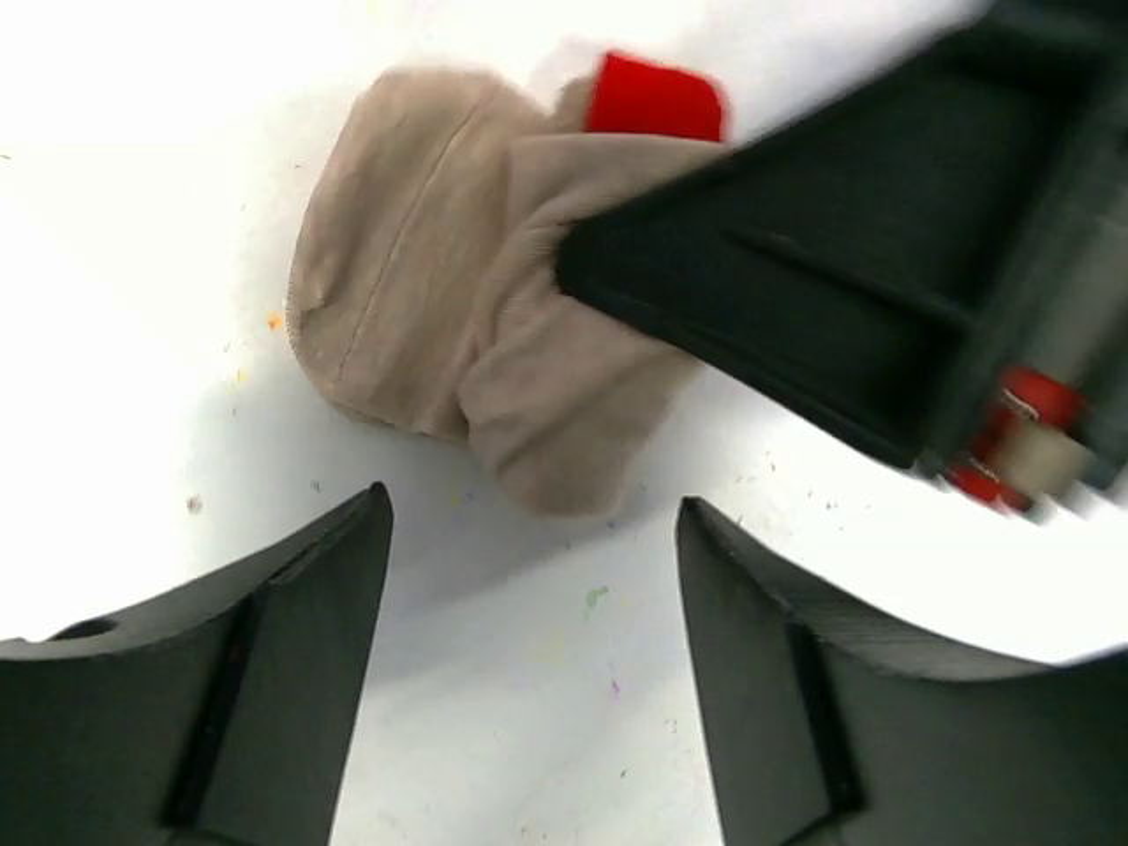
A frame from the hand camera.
> I'm about to grab the red fabric seen at <640, 97>. How wide is it? Reply in plain English.
From the image, the width of the red fabric seen at <640, 97> is estimated at 1.3 centimetres.
> The red fabric seen at <640, 97> length? Reply in plain English.
A ruler laid along the red fabric seen at <640, 97> would read about 2.5 centimetres.
> What's the depth of the red fabric seen at <640, 97> in this frame? Reply in plain English.
The photo places the red fabric seen at <640, 97> at a depth of 13.3 centimetres.
